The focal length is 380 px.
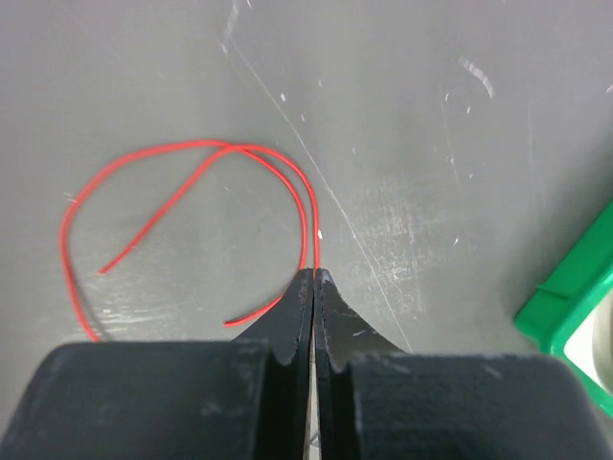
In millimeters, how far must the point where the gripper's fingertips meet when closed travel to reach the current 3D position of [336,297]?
38

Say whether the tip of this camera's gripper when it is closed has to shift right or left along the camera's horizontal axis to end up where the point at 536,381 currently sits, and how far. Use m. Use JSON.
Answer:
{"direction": "right", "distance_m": 0.018}

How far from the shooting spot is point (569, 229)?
1.048 feet

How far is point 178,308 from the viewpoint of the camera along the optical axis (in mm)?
283

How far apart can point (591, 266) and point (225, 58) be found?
313 mm

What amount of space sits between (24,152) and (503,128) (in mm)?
363

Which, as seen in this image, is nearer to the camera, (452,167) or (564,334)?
(564,334)

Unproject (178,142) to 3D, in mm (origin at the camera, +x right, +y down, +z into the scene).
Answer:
(-97, -65, 273)

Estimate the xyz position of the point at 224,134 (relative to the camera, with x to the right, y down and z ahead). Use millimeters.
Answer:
(-64, -71, 277)

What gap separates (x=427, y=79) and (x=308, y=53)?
95 mm

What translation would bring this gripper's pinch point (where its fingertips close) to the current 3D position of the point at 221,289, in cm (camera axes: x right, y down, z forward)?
(-7.0, 2.6, 13.7)

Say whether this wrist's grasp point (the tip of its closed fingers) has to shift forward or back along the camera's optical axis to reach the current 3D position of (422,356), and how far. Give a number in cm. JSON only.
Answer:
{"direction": "back", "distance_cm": 11.6}

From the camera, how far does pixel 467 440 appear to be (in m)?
0.029

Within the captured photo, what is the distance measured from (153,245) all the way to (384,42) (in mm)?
233

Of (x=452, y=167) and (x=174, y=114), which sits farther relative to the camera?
(x=452, y=167)

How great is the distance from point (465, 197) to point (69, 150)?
0.303 meters

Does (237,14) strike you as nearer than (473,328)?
Yes

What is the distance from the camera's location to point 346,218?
0.964ft

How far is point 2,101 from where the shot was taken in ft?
0.837

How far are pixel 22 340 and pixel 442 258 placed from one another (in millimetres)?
326

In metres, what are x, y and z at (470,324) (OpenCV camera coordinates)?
(0.135, 0.079, 0.315)

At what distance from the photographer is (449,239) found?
1.005 ft

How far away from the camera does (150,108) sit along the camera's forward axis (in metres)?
0.268

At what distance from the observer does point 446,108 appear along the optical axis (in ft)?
0.975

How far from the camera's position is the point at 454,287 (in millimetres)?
311
